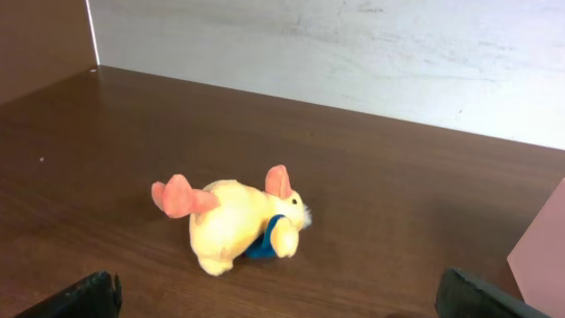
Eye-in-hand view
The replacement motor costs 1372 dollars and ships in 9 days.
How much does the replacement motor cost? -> The replacement motor costs 1372 dollars.
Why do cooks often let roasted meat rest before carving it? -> Resting helps the meat keep more of its juices when it is cut.
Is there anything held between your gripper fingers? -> No, my gripper is not holding anything.
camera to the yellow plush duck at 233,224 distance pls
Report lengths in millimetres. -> 271
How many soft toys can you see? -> There is one soft toy.
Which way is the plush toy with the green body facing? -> Its body is yellow, not green; it faces right.
